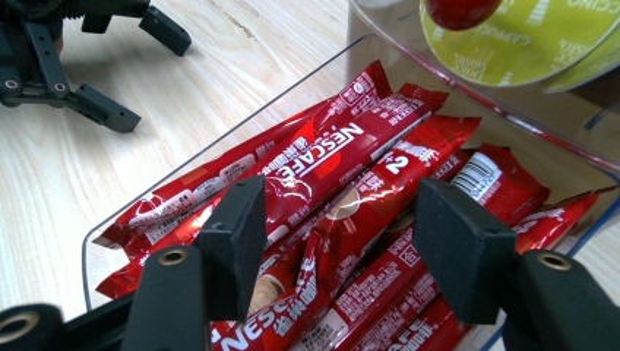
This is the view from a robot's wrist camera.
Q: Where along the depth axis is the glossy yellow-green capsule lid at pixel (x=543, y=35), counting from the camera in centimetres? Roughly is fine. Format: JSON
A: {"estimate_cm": 9}
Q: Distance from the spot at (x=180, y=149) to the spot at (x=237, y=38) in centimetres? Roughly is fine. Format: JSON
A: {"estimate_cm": 14}
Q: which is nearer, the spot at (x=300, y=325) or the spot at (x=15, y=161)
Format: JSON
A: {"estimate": "spot at (x=300, y=325)"}
